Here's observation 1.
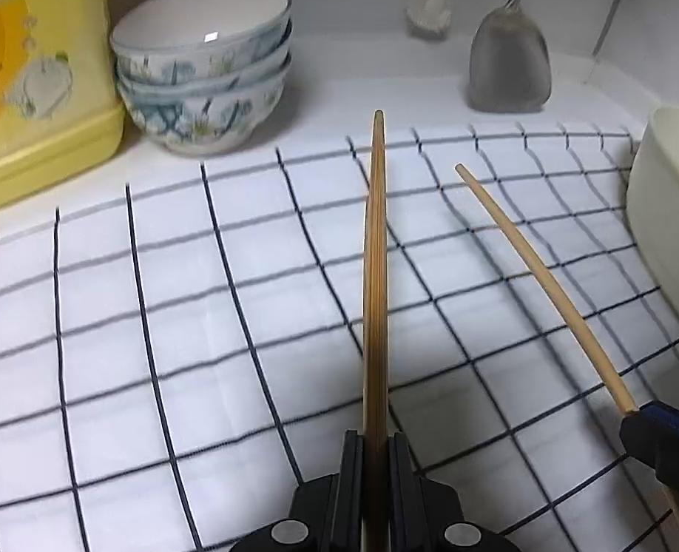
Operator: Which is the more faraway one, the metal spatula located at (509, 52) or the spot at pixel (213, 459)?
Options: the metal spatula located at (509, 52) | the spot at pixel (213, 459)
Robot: the metal spatula located at (509, 52)
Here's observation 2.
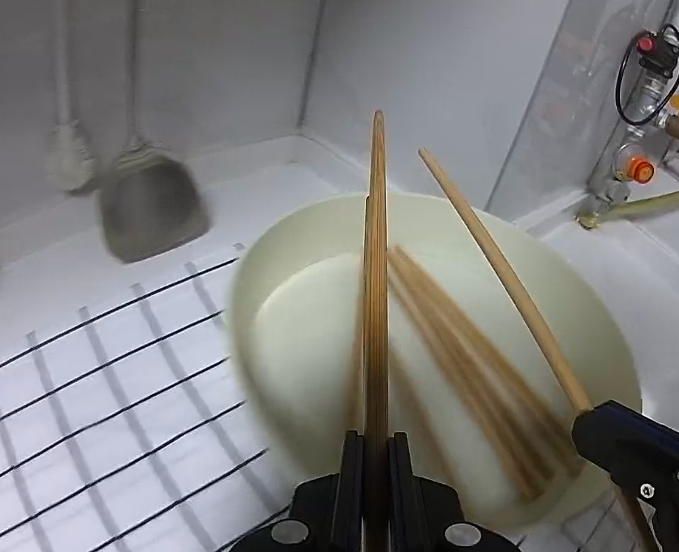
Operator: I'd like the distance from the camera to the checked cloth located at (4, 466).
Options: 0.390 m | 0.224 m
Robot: 0.224 m
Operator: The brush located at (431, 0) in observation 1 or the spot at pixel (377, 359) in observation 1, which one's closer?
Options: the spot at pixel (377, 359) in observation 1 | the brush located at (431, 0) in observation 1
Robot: the spot at pixel (377, 359) in observation 1
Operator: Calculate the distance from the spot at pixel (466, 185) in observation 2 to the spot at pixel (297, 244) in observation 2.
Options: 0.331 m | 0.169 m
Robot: 0.169 m
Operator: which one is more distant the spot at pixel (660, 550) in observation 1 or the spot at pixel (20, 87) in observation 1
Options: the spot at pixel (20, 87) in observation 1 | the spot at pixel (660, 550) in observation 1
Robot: the spot at pixel (20, 87) in observation 1
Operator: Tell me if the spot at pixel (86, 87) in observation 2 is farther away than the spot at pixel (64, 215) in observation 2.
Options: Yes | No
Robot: No
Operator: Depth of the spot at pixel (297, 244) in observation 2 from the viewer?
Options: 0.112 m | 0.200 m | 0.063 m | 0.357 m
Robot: 0.357 m
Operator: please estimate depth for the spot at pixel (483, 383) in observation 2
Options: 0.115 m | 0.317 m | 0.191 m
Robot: 0.317 m
